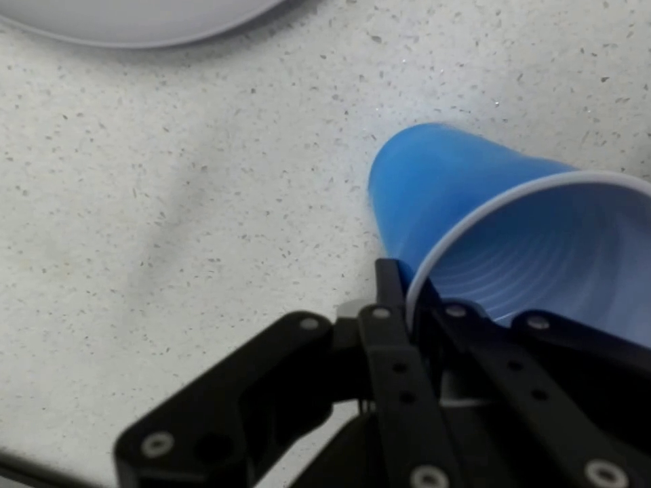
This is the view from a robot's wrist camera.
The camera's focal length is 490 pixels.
From point (x=271, y=309) to the blue cup @ (x=443, y=167) it is 16.0 centimetres.
Between point (x=348, y=457) and the blue cup @ (x=443, y=167), the more distant from the lens is the blue cup @ (x=443, y=167).
For point (x=271, y=309) versus point (x=34, y=452), the deeper object is point (x=34, y=452).
